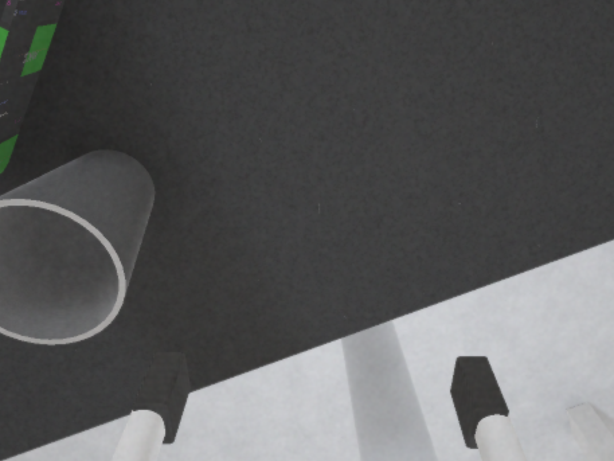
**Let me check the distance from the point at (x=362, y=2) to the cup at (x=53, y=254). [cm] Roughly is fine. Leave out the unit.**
23

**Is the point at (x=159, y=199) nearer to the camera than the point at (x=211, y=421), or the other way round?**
point at (x=159, y=199)

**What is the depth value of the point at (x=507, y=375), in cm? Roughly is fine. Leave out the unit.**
127

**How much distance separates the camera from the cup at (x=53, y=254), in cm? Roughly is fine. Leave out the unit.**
28

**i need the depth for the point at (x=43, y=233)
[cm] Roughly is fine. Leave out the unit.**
28

